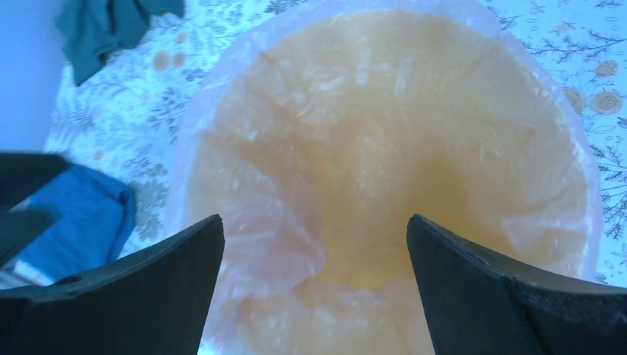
[INFO] 3D distance between the spot at (95,125) and the spot at (309,37) (millimetres): 569
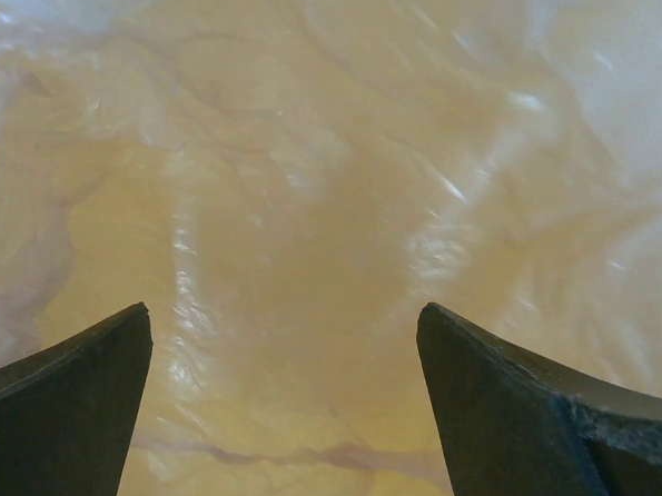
[INFO] 3D distance between the spot at (615,70) and the spot at (478,5) (millimetres): 82
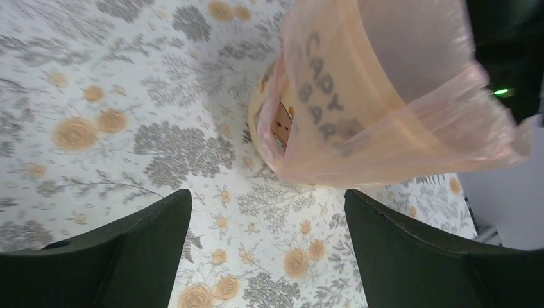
[INFO] 3D distance between the spot at (482,53) and the spot at (36,54) (millimetres): 445
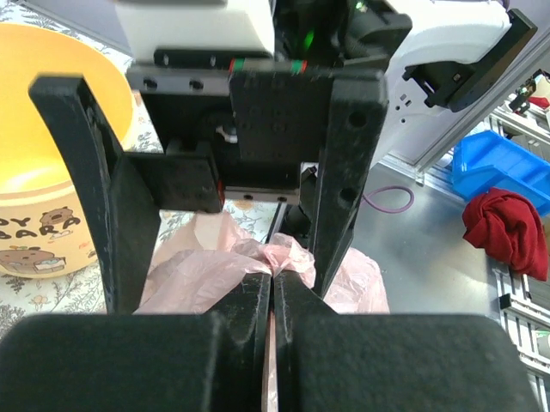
[INFO] 3D distance between the spot at (32,17) and the spot at (124,67) (millimetres): 213
